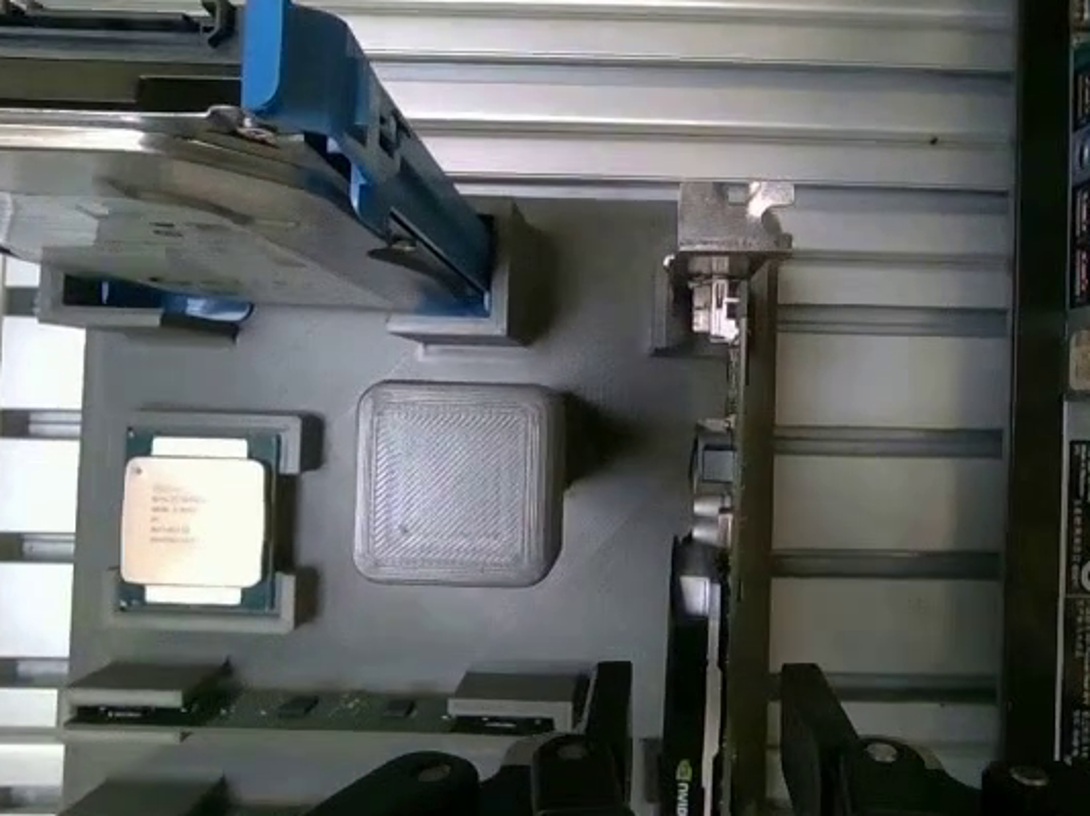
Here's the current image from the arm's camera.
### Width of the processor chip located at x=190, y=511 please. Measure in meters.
0.042 meters

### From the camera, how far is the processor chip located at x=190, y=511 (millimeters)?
Close to 232 millimeters.

